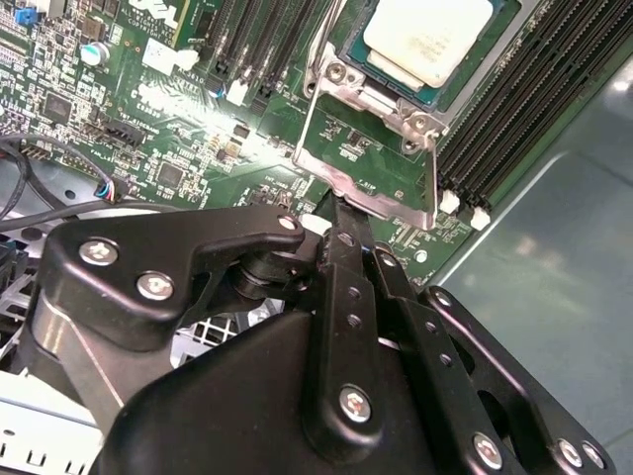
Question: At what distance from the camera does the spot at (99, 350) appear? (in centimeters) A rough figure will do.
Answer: 6 centimeters, roughly.

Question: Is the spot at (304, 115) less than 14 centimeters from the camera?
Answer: No.

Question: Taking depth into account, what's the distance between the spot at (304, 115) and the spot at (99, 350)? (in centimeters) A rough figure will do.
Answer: I get 15 centimeters.

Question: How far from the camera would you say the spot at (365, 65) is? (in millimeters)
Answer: Approximately 172 millimeters.

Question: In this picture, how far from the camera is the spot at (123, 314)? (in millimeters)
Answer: Close to 64 millimeters.

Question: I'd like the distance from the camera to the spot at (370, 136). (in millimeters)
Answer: It's 194 millimeters away.

